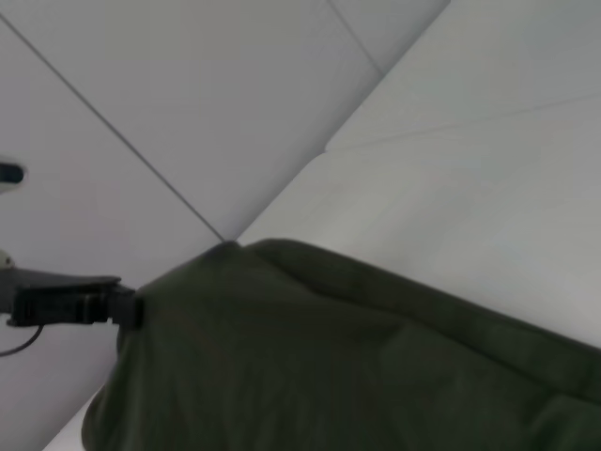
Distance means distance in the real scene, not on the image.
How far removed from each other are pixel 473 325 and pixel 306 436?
121 mm

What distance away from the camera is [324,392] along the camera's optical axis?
0.360m

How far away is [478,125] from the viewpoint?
56.5 centimetres

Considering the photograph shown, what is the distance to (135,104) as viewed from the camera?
2.605 feet

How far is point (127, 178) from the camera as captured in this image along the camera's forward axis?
2.597ft

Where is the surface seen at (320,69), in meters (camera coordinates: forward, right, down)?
(0.925, 0.024, -0.257)

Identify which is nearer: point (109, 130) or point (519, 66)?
point (519, 66)

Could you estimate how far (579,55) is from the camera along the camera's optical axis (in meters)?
0.527

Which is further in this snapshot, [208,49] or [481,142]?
[208,49]

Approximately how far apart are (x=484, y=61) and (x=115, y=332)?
598 mm

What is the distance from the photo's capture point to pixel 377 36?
3.188 ft

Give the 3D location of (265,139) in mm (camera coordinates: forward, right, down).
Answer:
(883, -63, -139)

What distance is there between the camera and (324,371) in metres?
0.371

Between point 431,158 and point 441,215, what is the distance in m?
0.119

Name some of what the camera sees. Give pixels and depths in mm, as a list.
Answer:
- shirt (329,357): 376 mm

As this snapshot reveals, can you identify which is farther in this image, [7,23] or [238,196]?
[238,196]

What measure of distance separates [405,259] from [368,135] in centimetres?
34.5

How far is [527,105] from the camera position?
0.525m
